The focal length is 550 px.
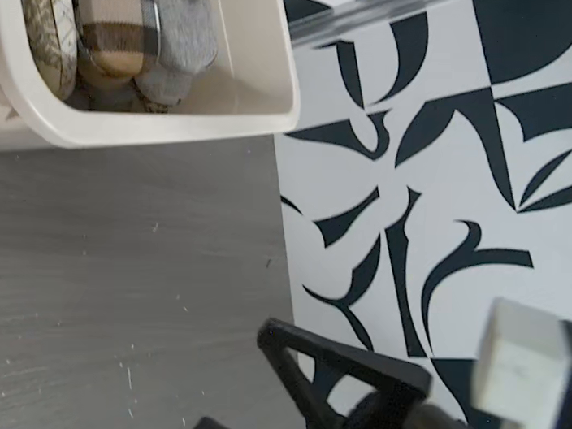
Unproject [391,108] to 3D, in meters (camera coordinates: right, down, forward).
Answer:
(0.149, -0.159, 0.911)

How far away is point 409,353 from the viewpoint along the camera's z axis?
34.49 inches

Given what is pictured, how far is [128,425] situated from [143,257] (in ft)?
0.455

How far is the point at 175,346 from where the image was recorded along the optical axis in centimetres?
56.2

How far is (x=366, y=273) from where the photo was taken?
90.8 centimetres

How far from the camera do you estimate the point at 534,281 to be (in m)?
0.828

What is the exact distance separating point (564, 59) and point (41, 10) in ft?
2.473

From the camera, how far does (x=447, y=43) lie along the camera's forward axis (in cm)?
88.7

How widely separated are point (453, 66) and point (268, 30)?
0.500 meters

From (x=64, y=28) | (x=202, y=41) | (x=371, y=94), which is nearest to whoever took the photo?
(x=64, y=28)

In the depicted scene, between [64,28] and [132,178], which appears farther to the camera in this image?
[132,178]

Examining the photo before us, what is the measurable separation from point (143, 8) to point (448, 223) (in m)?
0.638

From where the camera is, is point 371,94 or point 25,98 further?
point 371,94

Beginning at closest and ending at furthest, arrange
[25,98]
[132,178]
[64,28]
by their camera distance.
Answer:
[25,98]
[64,28]
[132,178]

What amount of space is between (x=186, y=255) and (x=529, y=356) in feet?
1.434

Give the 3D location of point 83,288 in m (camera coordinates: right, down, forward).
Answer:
(-0.170, 0.059, 0.442)

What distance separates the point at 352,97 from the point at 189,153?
0.381 m

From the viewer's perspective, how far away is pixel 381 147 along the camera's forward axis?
0.911 m

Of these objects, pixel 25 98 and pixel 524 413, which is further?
pixel 524 413

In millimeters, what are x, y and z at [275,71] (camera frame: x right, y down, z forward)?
(-11, -111, 455)

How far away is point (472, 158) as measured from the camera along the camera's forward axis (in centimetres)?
86.5

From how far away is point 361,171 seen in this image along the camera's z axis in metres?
0.922

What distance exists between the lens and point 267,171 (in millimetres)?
854
